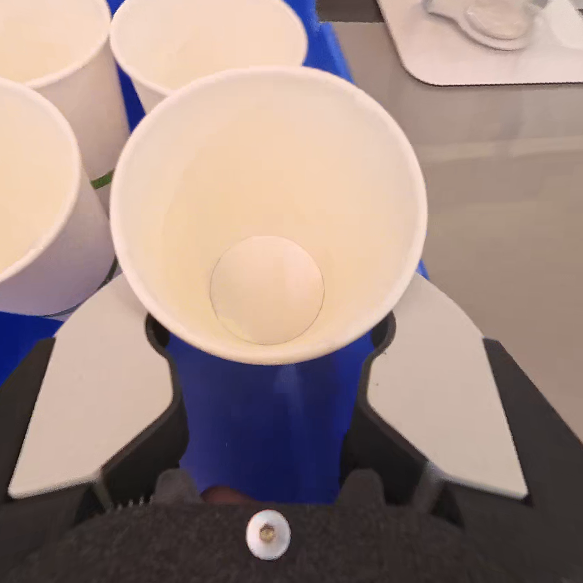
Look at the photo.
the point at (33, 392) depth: 0.072 meters
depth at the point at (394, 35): 0.353 meters
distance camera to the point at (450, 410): 0.073 meters
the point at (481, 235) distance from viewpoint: 0.283 meters
